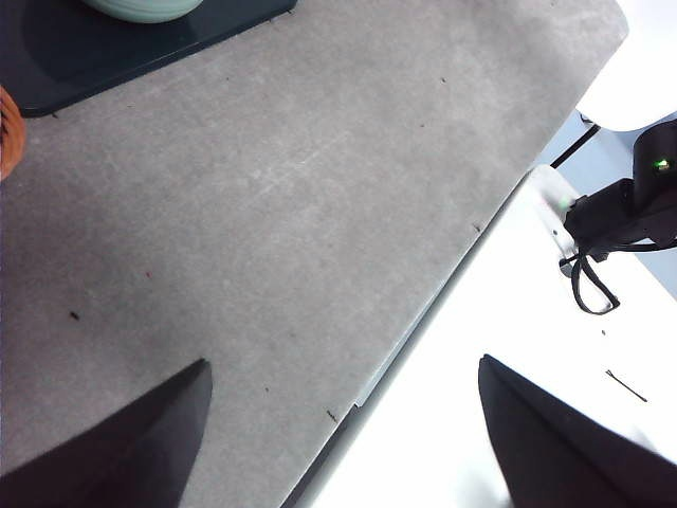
How far away along the pointing direction is the wicker basket located at column 13, row 127 from the gripper fingertips?
Answer:
0.11 metres
Along the gripper's forward direction, how far do the fingertips have left to the dark tray located at column 67, row 52?
Answer:
0.22 metres
From the wrist camera, does the dark tray located at column 67, row 52 show up left or right of the gripper?
Answer:
left
is the wicker basket located at column 13, row 127 left of the jaws
Reply YES or NO.
Answer:
YES
How far do you have to raise or lower the gripper, in its own frame, to point straight at the wicker basket located at column 13, row 127?
Answer:
up 0.05 metres
